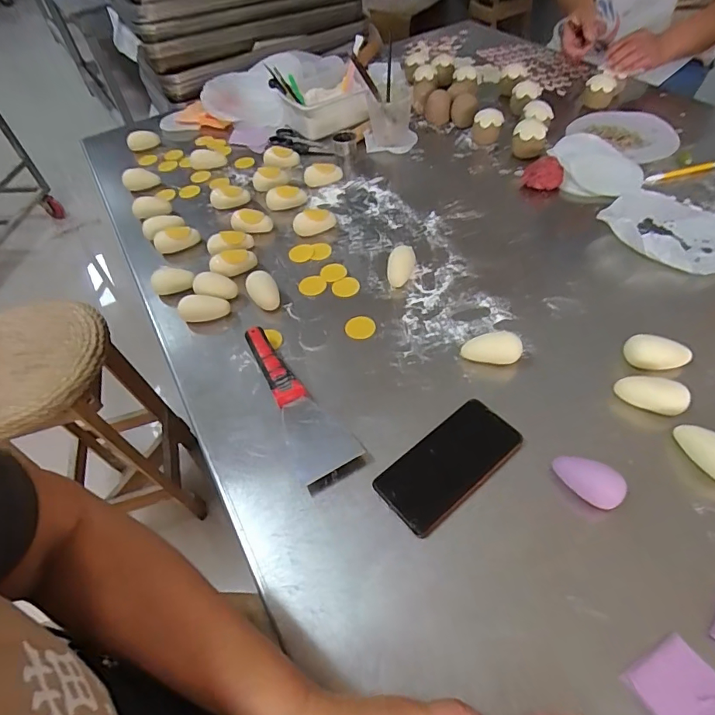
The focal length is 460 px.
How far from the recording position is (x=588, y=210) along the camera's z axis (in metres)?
0.761

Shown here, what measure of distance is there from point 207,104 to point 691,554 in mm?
1202

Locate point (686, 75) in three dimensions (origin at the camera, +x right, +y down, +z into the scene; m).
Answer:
(0.835, -0.715, 1.166)

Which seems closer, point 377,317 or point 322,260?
point 377,317

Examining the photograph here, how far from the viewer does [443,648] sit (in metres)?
0.390

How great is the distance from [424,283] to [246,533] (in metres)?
0.418

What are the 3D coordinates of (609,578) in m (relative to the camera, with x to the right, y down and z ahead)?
(0.225, 0.198, 0.411)

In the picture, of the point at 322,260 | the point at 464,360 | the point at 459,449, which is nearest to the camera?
the point at 459,449

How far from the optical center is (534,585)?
1.355ft

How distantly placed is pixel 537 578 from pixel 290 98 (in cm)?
96.6

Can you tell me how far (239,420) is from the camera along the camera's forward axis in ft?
1.822

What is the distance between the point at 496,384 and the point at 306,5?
1.117m

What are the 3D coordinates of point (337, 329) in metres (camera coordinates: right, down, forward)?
(-0.027, -0.038, 0.631)

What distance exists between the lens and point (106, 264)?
258.8 cm

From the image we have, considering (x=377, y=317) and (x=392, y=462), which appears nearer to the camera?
(x=392, y=462)

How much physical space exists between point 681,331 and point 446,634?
1.559 ft

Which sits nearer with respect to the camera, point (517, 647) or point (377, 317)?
point (517, 647)

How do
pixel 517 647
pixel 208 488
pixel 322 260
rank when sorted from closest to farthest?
pixel 517 647 < pixel 322 260 < pixel 208 488

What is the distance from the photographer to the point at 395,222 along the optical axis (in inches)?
30.71

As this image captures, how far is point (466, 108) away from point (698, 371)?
71.4cm

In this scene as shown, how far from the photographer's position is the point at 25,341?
867 millimetres

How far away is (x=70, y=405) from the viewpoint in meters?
0.800

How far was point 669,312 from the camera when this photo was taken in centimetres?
61.6
